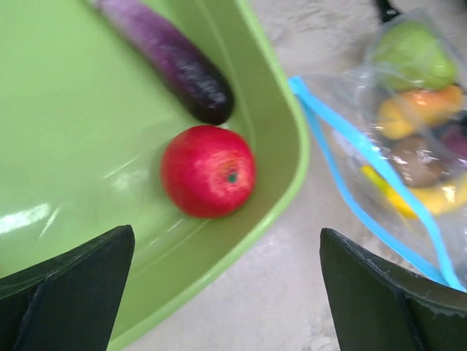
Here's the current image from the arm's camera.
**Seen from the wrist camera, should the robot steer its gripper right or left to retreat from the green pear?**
left

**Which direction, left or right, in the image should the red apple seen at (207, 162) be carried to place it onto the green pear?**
right

